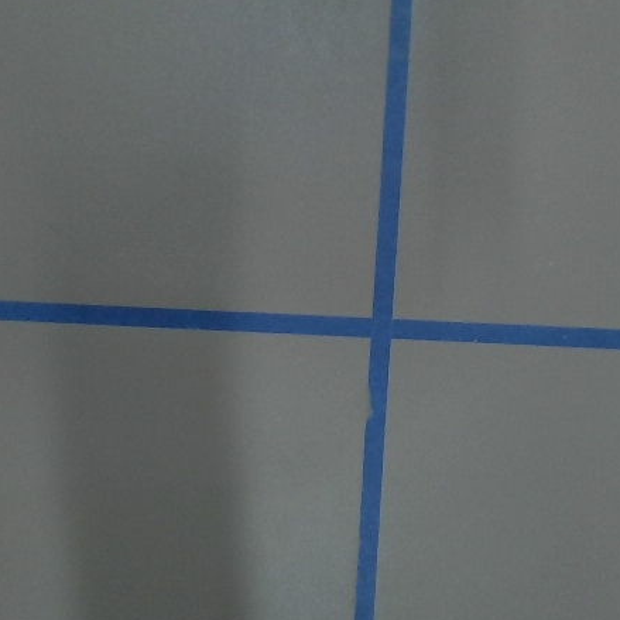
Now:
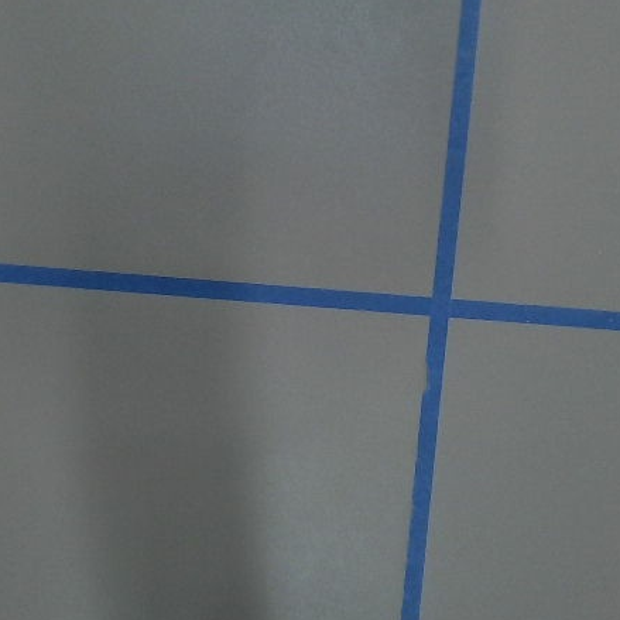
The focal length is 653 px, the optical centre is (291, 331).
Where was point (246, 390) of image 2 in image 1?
[179, 422]
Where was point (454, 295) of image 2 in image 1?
[395, 315]
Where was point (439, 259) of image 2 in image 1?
[378, 276]
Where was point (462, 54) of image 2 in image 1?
[394, 56]
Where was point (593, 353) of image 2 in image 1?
[547, 372]
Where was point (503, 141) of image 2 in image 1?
[442, 149]
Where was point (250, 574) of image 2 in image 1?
[192, 614]
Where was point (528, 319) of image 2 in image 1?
[476, 338]
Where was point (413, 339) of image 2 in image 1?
[355, 362]
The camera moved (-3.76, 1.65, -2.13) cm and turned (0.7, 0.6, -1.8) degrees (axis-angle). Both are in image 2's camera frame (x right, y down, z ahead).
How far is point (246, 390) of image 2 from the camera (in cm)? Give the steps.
Match in image 1: (179, 422)
Lens distortion: small
With the camera's turn undone = (179, 422) rotated by (-0.7, -0.6, 1.8) degrees = (169, 427)
Parallax in x = 169 - 246 = -77 px
Pixels from centre = 169 - 291 = -122 px
Depth = (focal length * move right - pixels from centre * move ahead) / parallax = (653 * (-3.76) - (-122) * (-2.13)) / (-77) = (-2455.28 - 259.86) / (-77) = -2715.14 / (-77) = 35.3 cm
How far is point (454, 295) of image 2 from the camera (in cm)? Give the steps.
Match in image 1: (395, 315)
Lens distortion: small
With the camera's turn undone = (395, 315) rotated by (-0.7, -0.6, 1.8) degrees = (388, 326)
Parallax in x = 388 - 454 = -66 px
Pixels from centre = 388 - 291 = 97 px
Depth = (focal length * move right - pixels from centre * move ahead) / parallax = (653 * (-3.76) - 97 * (-2.13)) / (-66) = (-2455.28 - (-206.61)) / (-66) = -2248.67 / (-66) = 34.1 cm
